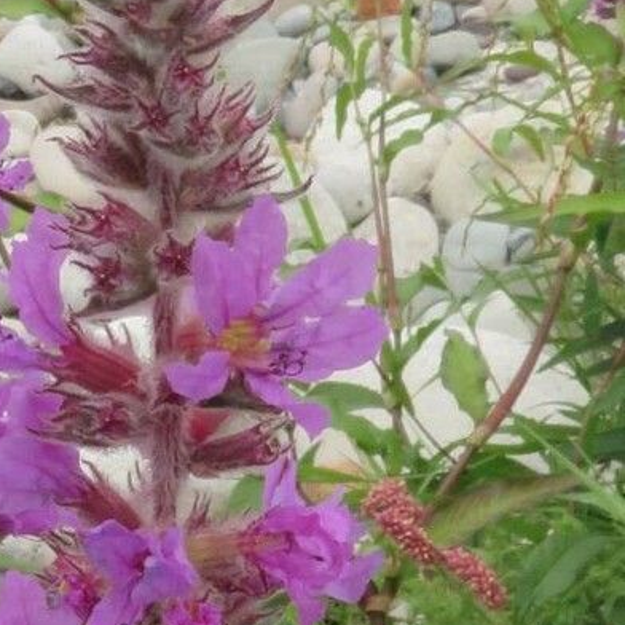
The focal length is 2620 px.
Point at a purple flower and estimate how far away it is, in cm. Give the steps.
Pixel: (278, 314)
Edge pixels: (166, 370), (373, 276)
Size in pixels = sqrt((373 - 166)^2 + (370 - 276)^2) = 227 px
True size: about 2.4 cm
Distance from the camera = focal length * true size / size in pixels = 2620 * 2.4 / 227 = 27.7 cm
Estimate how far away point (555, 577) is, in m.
0.424
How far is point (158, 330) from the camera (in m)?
0.280
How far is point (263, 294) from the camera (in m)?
0.279
